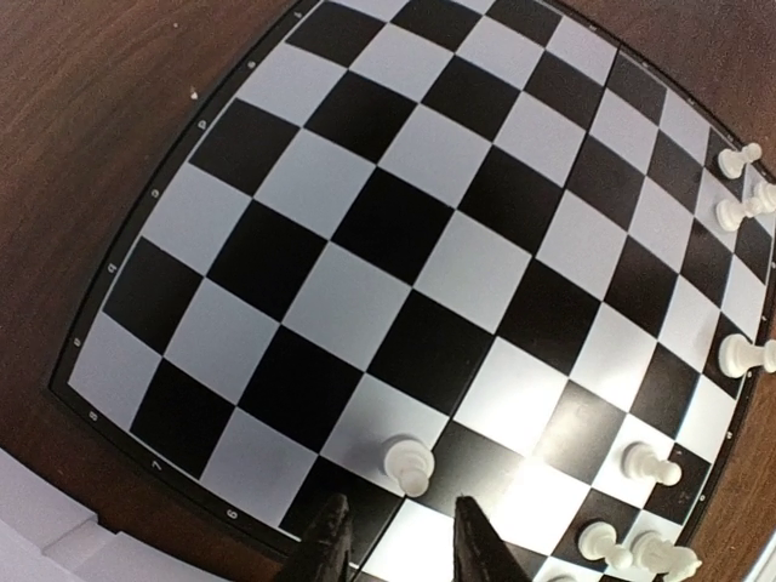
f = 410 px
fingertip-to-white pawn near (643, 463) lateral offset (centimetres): right 9.1
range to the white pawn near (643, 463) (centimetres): 12.8
